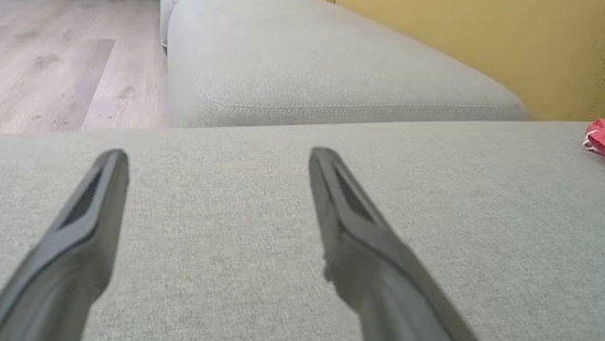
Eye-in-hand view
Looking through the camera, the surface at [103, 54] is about 75.9 in away.
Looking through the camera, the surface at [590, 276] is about 12.2 in away.
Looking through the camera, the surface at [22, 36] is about 81.1 in away.
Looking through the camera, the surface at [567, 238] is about 13.5 in away.
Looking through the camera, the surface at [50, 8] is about 107.0 in away.
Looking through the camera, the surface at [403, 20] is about 48.3 in away.
